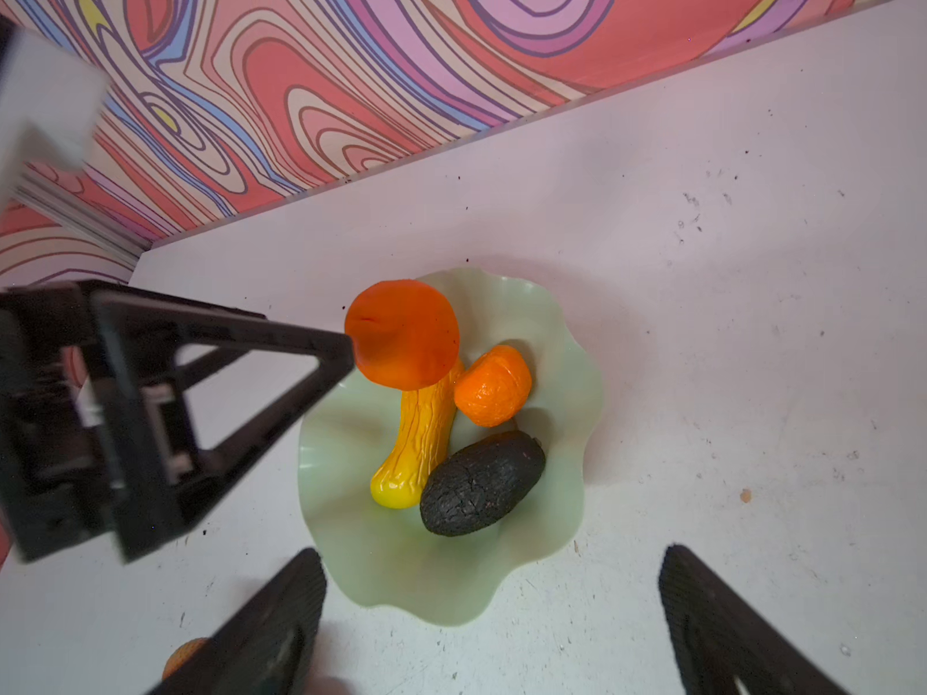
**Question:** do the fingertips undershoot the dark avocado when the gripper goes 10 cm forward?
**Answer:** Yes

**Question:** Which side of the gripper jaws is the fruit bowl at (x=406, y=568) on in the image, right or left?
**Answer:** Left

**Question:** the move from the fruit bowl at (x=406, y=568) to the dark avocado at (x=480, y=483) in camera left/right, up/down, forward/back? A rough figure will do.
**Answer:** Right: 5 cm; up: 5 cm; back: 0 cm

